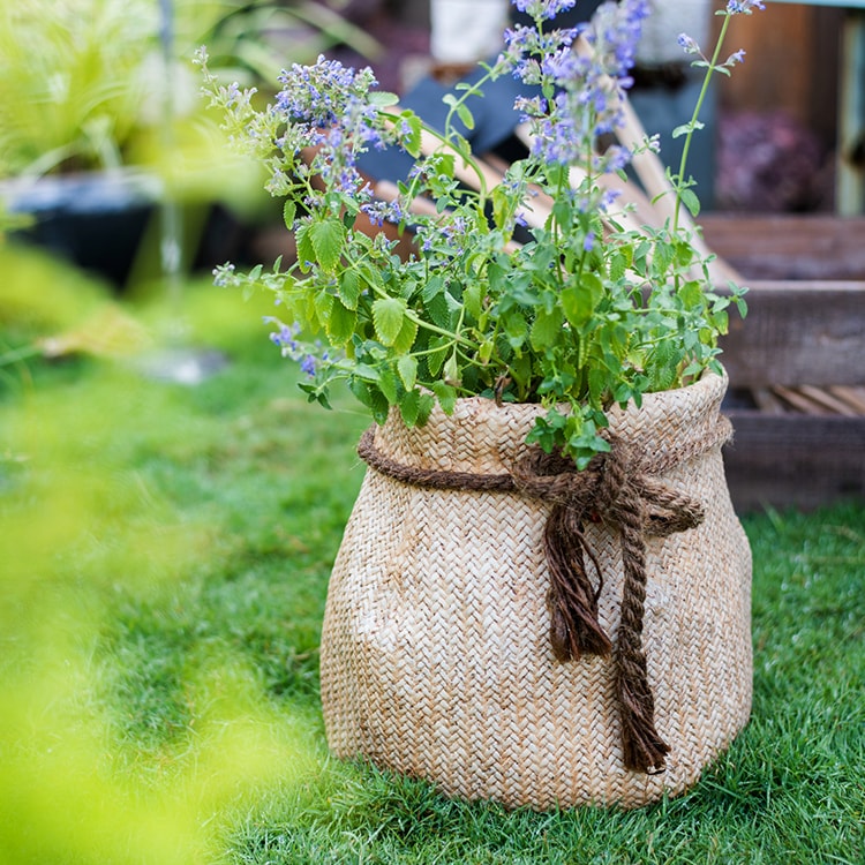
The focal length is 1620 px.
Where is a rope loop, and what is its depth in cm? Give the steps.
Location: (569, 553)
Edge pixels: (534, 449), (662, 771)
Apparent size = √((662 − 534)² + (771 − 449)²) = 347 px
Physical size ≈ 21.5 cm
Depth = focal length × physical size / apparent size = 1620 × 21.5 / 347 = 100.4 cm
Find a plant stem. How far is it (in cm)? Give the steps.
Location: (693, 121)
Edge pixels: (672, 234), (726, 13)
Apparent size = √((726 − 672)² + (234 − 13)²) = 228 px
Physical size ≈ 14.3 cm
Depth = focal length × physical size / apparent size = 1620 × 14.3 / 228 = 101.6 cm
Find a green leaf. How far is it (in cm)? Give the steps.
Location: (328, 242)
Edge pixels: (326, 219), (329, 272)
Apparent size = √((329 − 326)² + (272 − 219)²) = 53 px
Physical size ≈ 3.2 cm
Depth = focal length × physical size / apparent size = 1620 × 3.2 / 53 = 97.8 cm
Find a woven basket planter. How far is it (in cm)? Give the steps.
Location: (491, 610)
Edge pixels: (322, 669), (747, 555)
Apparent size = √((747 − 322)² + (669 − 555)²) = 440 px
Physical size ≈ 28.1 cm
Depth = focal length × physical size / apparent size = 1620 × 28.1 / 440 = 103.5 cm
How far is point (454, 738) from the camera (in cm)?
103.7
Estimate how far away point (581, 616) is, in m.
1.00
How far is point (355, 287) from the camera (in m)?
1.01
